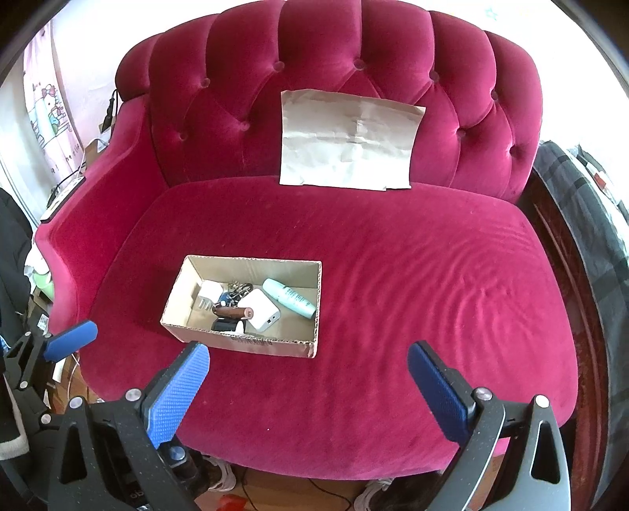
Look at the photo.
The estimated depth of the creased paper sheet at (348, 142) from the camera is 50.0 centimeters.
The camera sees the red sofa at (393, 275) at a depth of 39.3 centimeters.
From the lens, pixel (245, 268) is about 36.2 centimeters away.
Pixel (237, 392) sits 29.4 centimeters from the camera.
